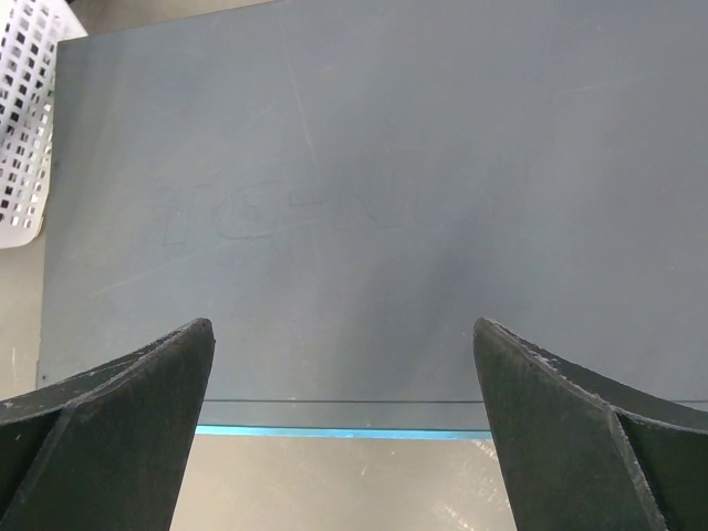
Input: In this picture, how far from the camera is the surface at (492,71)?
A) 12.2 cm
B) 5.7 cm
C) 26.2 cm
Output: C) 26.2 cm
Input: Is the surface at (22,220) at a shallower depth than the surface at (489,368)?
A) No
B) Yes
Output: A) No
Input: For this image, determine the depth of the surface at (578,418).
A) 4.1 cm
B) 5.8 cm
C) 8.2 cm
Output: C) 8.2 cm
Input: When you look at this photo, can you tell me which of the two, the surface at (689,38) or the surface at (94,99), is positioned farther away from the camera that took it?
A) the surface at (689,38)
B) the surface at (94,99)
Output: B) the surface at (94,99)
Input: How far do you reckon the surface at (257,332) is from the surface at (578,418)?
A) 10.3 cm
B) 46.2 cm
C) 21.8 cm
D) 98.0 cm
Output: C) 21.8 cm
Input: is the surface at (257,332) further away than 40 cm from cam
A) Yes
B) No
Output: B) No
